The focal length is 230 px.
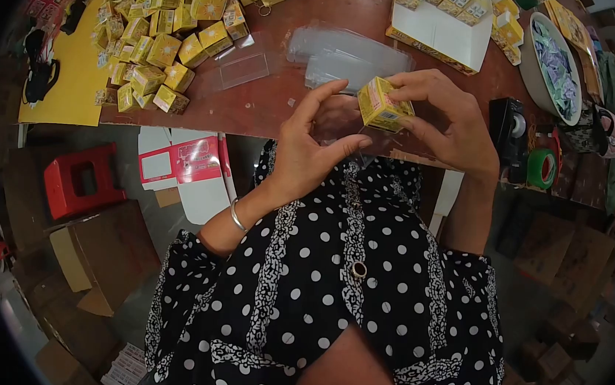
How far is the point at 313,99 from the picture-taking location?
0.226 metres

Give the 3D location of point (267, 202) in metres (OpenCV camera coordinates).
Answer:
(-0.049, 0.012, 0.278)

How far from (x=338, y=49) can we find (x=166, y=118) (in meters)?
0.345

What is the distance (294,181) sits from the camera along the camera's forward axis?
0.258m

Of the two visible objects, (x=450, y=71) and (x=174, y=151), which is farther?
(x=174, y=151)

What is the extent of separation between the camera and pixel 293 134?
9.13 inches

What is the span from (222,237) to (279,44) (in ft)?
1.103

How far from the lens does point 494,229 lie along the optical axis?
1007 millimetres

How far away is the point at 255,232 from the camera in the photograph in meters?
0.248

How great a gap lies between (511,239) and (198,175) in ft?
5.876

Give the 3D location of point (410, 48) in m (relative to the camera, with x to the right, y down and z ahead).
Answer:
(0.192, -0.271, 0.335)

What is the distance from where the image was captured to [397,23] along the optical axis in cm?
32.7

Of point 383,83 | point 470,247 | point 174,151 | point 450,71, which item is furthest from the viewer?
point 174,151

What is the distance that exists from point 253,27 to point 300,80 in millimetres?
149

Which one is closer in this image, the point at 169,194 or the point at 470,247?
the point at 470,247

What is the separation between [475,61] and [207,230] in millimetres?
621

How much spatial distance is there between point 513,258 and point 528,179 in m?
1.215

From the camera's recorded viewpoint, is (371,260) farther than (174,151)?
No

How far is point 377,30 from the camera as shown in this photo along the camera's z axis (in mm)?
332

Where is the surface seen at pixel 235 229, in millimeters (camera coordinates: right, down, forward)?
(-102, 53, 309)

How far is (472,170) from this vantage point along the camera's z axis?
20.2 centimetres

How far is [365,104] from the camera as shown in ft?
0.746

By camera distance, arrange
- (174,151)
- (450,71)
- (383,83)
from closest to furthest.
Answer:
(383,83)
(450,71)
(174,151)
